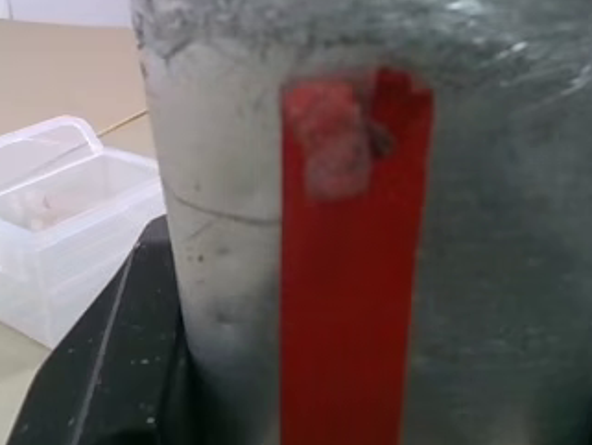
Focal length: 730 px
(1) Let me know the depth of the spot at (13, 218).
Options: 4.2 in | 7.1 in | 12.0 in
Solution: 12.0 in
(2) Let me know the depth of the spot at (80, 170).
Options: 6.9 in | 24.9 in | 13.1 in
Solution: 13.1 in
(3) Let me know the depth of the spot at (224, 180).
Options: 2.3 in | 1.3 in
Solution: 2.3 in
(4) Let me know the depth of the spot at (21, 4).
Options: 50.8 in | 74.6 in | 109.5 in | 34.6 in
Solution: 34.6 in
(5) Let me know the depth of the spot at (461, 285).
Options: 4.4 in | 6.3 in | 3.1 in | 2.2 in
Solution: 2.2 in
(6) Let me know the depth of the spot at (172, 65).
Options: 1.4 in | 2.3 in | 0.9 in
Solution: 2.3 in
